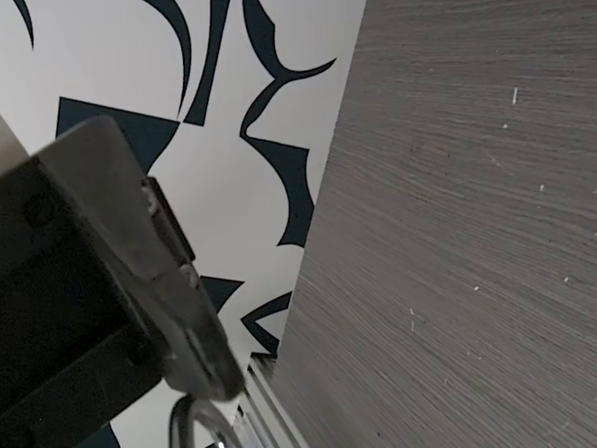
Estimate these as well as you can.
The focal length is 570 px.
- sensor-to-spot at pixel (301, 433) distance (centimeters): 61.5
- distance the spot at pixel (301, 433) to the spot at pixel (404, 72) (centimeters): 35.1
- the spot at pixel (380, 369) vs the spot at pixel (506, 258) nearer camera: spot at pixel (506, 258)
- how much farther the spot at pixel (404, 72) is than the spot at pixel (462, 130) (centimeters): 8.3
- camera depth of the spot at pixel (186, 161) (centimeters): 67.8
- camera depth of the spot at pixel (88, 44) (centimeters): 60.7
